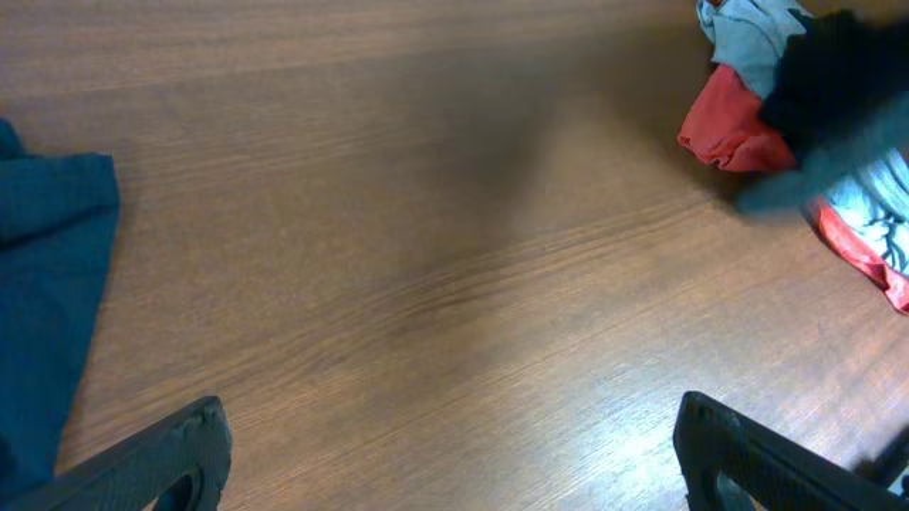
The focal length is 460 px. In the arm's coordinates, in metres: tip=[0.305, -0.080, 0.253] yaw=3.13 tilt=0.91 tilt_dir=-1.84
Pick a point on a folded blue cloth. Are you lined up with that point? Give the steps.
Folded blue cloth: at (51, 284)
Spot straight below the gripper: (339, 444)
Gap right in the image ≈ -0.189 m
Gap up in the image ≈ 0.089 m
Image right, in the arm's axes = (cos(yaw), sin(yaw)) = (cos(3.13), sin(3.13)) = (-1.000, 0.012)
Image up, in the arm's axes = (-sin(yaw), cos(yaw)) = (-0.012, -1.000)
Move = gap right × image right + gap up × image up = -0.189 × (-1.000, 0.012) + 0.089 × (-0.012, -1.000) = (0.188, -0.091) m
Goal = tip + move = (0.305, -0.080) + (0.188, -0.091) = (0.493, -0.171) m
Distance to move = √(0.188² + (-0.091)²) = 0.209 m
Lined up (within 0.02 m)? 0.209 ≥ 0.02, so no
